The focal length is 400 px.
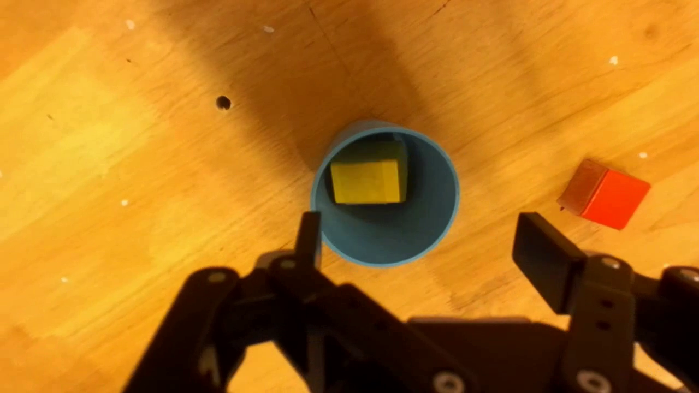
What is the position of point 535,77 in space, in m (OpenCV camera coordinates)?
(0.138, -0.091, 0.302)

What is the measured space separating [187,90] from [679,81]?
37.1 centimetres

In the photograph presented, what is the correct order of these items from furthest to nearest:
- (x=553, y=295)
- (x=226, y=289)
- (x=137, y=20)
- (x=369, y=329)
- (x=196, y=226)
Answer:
(x=196, y=226)
(x=137, y=20)
(x=553, y=295)
(x=226, y=289)
(x=369, y=329)

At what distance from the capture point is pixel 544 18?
0.29 metres

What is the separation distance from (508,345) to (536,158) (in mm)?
270

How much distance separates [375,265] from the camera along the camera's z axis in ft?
0.75

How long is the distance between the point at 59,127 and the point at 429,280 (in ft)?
1.04

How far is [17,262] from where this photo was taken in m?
0.33

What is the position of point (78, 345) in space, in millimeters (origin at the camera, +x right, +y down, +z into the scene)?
(-246, 133, 361)

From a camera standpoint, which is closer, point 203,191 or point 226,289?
point 226,289

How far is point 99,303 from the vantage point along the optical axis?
347mm

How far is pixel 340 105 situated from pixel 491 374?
0.808ft

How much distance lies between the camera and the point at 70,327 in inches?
13.94

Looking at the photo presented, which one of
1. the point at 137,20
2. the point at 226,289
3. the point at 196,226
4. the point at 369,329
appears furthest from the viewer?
the point at 196,226

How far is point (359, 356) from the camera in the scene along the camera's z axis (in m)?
0.08

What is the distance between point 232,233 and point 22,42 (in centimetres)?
19.4

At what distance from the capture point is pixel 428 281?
1.169 feet

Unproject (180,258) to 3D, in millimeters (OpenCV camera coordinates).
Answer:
(-144, 51, 338)

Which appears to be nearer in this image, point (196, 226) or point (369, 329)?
point (369, 329)

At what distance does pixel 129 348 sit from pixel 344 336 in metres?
0.36

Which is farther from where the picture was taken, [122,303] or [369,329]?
[122,303]

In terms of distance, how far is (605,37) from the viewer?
0.29m

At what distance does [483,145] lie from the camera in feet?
1.04
